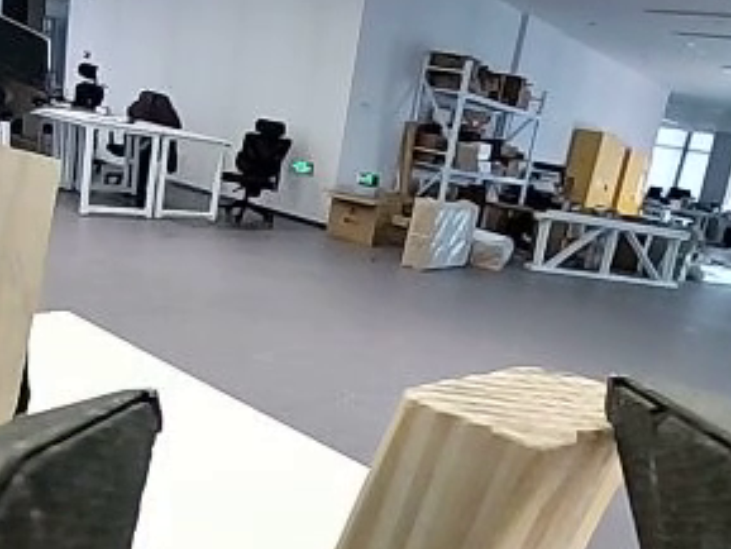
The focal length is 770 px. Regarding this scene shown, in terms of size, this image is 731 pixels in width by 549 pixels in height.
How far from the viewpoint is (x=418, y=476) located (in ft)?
0.315

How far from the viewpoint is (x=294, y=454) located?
0.567 metres

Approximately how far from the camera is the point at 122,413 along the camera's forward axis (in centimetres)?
9.5

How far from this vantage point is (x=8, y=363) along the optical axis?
0.202 m

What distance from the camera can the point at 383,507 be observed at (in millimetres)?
100

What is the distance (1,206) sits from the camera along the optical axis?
0.200 meters
